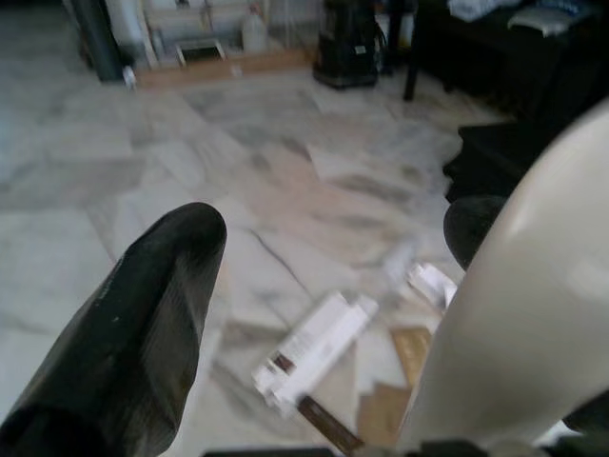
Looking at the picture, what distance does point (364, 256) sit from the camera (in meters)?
1.09

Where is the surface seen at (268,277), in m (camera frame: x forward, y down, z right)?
(1.026, 0.140, -0.097)

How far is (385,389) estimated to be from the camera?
804 millimetres

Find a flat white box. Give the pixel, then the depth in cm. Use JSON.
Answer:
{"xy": [314, 347], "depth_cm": 83.6}

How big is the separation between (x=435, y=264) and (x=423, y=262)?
3.1cm

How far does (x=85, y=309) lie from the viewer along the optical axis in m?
0.07

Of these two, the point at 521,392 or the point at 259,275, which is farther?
the point at 259,275

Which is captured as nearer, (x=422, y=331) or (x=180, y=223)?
(x=180, y=223)

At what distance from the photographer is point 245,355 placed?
2.820 ft

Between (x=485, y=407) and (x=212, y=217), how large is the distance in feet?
0.24

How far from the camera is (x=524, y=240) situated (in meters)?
0.06

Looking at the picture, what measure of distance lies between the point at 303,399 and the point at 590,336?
0.79 meters

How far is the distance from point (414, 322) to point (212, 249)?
0.91 metres

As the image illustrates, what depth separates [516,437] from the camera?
0.07 m

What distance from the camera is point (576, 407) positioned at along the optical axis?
0.07m

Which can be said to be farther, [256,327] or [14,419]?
[256,327]

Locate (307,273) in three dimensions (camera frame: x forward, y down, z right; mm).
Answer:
(1041, 132, 7)

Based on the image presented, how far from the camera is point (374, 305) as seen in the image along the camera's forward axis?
0.95m
